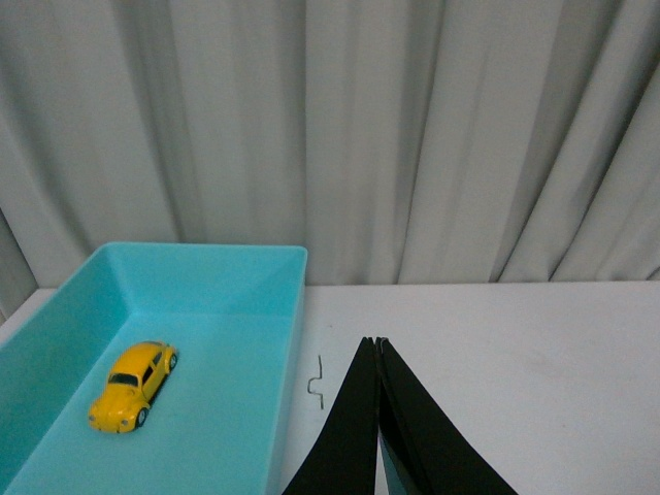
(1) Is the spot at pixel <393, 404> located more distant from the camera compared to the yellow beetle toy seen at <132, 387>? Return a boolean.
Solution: False
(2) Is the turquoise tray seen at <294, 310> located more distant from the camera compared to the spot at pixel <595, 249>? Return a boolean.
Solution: False
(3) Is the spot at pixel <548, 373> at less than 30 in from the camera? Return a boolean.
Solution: True
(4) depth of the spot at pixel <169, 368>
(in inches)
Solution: 17.1
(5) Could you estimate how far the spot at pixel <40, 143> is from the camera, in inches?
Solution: 17.8
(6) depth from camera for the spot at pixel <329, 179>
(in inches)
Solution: 19.0
